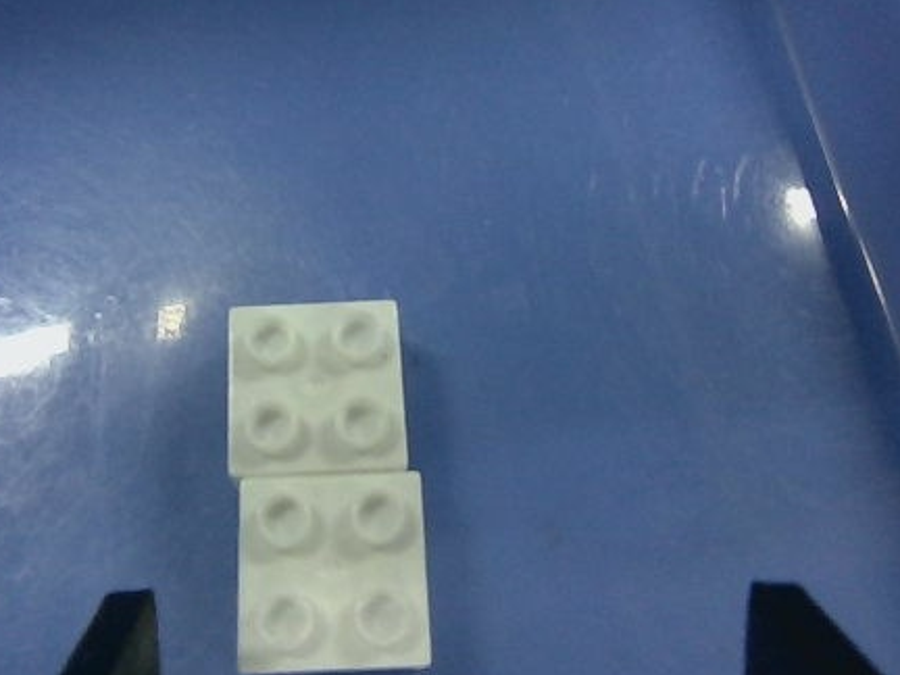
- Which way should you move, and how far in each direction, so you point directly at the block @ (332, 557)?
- Left by 0.019 metres, up by 0.007 metres.
